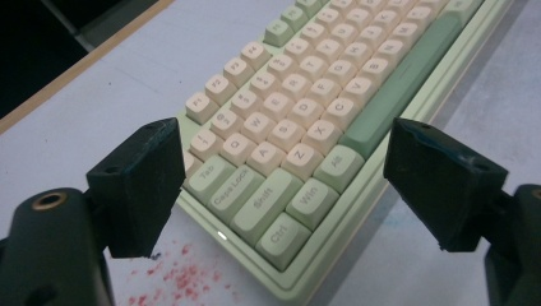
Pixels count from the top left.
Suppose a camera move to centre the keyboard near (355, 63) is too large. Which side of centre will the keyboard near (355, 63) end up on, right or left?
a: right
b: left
b
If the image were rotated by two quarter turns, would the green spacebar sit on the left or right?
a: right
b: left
b
